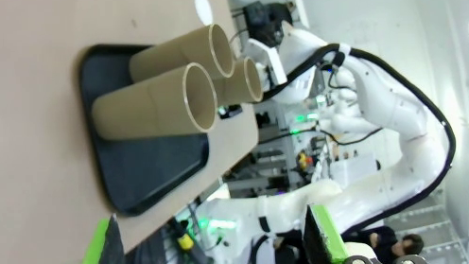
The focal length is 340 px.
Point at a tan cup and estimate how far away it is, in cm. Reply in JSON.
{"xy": [174, 103], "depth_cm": 38.9}
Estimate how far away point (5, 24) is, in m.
0.365
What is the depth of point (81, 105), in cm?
45.9
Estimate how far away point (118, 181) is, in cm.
49.0
